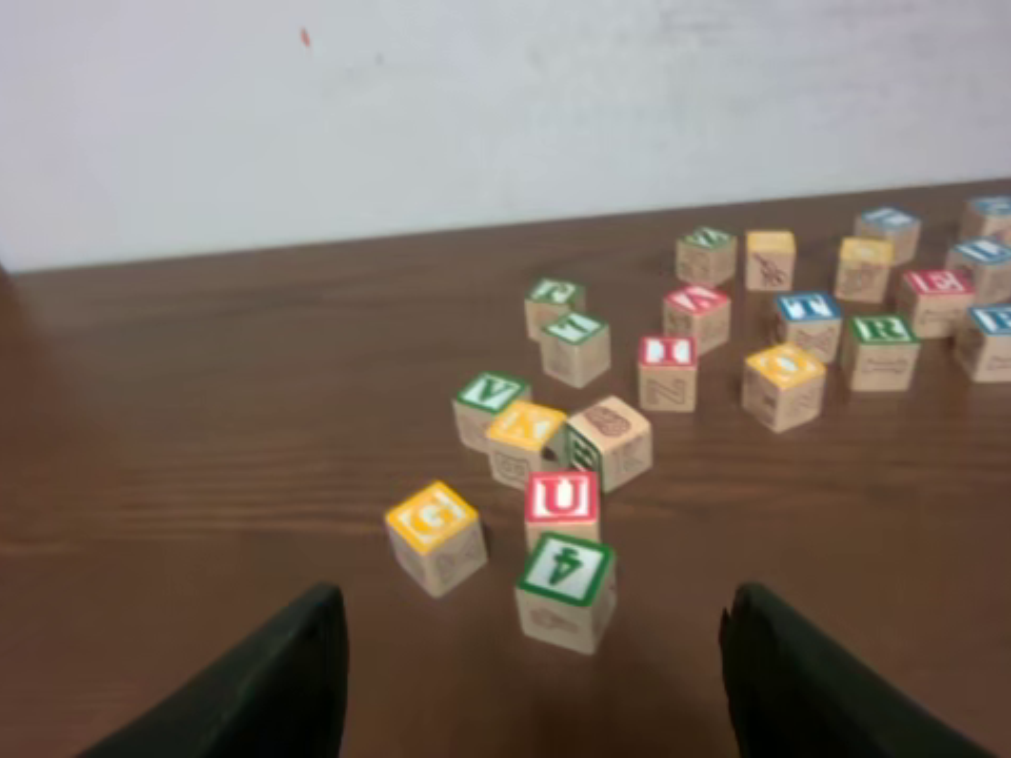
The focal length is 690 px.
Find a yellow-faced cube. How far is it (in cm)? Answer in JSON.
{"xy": [784, 371], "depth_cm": 34.3}
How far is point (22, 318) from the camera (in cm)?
56.4
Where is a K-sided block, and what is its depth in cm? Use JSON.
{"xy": [1003, 333], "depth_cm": 34.8}
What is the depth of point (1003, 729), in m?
0.223
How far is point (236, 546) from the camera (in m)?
0.327
